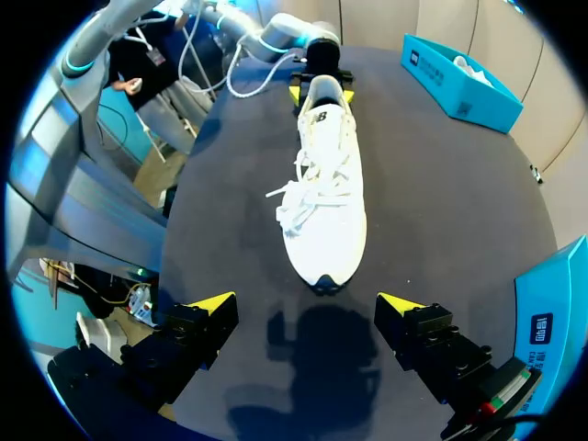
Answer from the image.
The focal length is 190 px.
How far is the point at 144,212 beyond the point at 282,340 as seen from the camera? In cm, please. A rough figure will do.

Looks like 27 centimeters.

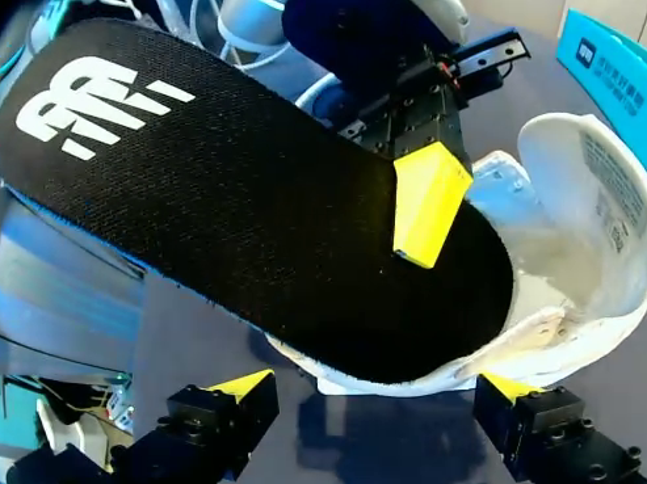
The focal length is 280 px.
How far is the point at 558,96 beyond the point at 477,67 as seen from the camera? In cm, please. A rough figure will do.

Looks like 17 centimeters.

